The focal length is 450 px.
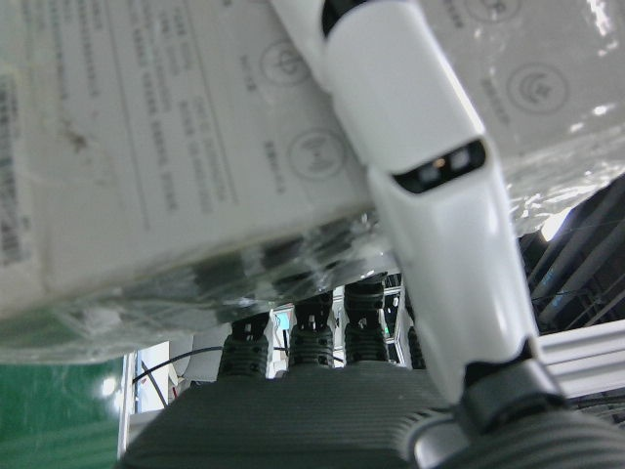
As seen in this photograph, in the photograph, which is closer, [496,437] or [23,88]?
[496,437]

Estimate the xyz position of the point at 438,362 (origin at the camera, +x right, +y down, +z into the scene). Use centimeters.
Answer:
(2.3, 2.3, 8.3)

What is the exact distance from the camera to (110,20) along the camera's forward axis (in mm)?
111

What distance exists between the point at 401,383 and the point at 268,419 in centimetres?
3.4

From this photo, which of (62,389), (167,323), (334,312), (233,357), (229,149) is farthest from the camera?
(62,389)

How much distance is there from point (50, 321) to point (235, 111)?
0.237 ft

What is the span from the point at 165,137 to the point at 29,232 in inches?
1.53

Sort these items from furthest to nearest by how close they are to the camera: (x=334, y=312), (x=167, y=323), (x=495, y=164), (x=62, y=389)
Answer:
(x=62, y=389) → (x=334, y=312) → (x=167, y=323) → (x=495, y=164)

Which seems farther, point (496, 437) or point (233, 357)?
point (233, 357)

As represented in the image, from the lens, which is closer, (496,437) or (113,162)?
(496,437)

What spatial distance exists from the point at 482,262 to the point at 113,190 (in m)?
0.081

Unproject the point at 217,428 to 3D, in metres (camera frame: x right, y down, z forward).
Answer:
(-0.020, 0.040, 0.096)

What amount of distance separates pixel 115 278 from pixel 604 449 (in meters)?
0.103

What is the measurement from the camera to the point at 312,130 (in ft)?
0.328

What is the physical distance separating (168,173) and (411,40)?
0.193 feet

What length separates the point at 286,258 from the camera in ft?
0.387

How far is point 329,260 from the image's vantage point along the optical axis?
0.134 meters

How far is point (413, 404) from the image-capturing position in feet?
0.323

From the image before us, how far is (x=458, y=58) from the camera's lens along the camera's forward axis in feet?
0.311

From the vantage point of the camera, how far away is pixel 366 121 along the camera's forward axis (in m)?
0.088

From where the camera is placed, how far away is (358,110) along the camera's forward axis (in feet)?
0.288

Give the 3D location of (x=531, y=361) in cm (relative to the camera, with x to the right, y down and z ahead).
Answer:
(3.9, 2.2, 8.1)

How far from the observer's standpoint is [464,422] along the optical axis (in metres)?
0.081
